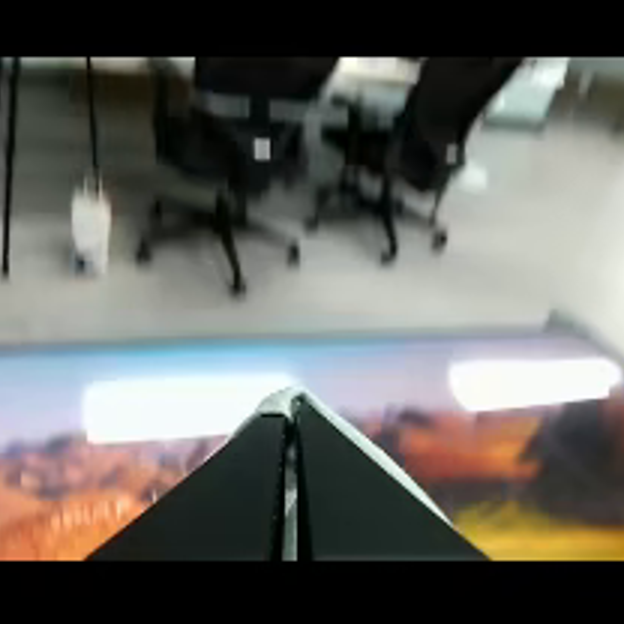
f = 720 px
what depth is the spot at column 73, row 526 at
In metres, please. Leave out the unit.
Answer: 0.773
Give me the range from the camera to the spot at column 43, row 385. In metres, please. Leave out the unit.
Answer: 0.925
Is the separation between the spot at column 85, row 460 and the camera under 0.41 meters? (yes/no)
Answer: No.
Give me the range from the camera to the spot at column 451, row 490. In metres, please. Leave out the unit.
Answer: 0.935
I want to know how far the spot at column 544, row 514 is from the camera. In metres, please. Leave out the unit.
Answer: 0.934
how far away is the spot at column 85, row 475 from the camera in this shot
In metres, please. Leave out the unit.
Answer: 0.826
